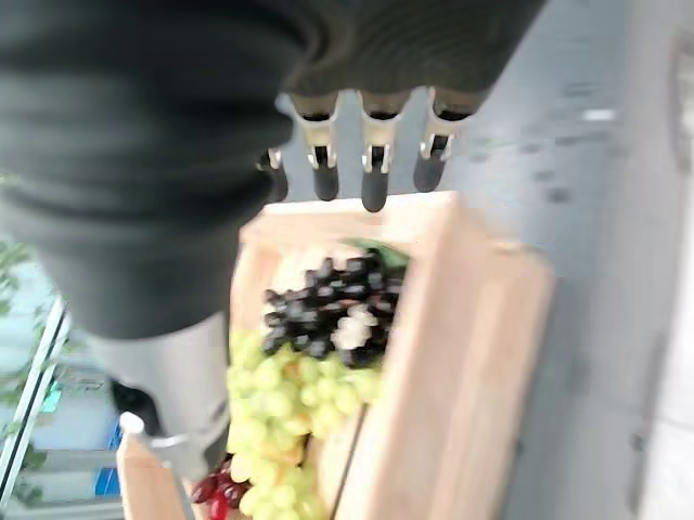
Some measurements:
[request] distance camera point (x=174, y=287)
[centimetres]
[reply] It's roughly 6.2 cm from the lens.
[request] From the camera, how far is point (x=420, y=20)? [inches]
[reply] 2.4 in from the camera.
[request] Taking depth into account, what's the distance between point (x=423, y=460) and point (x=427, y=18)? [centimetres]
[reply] About 21.5 cm.
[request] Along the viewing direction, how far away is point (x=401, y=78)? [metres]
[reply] That's 0.078 m.
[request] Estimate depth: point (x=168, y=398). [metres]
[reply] Roughly 0.075 m from the viewpoint.
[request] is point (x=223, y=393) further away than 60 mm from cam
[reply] yep
